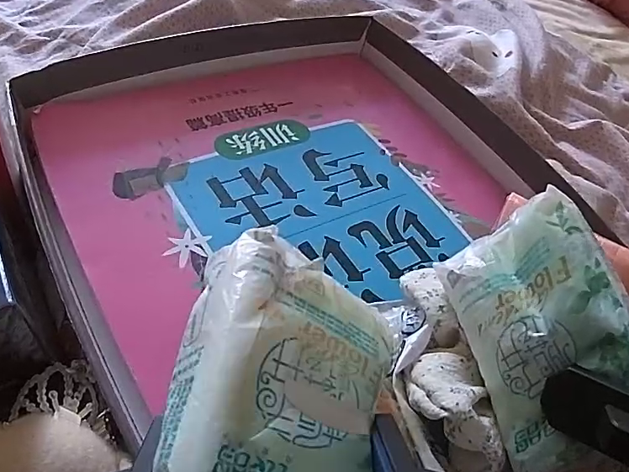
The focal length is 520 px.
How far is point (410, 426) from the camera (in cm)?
14.0
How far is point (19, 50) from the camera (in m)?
0.28
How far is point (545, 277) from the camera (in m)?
0.13
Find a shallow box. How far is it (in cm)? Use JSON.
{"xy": [282, 93], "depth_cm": 26.8}
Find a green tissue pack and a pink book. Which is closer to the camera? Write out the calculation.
Green tissue pack: pixel (274, 381), depth: about 10.3 cm
Pink book: pixel (282, 145), depth: about 24.4 cm
Comparison: 10.3 < 24.4
Closer: green tissue pack
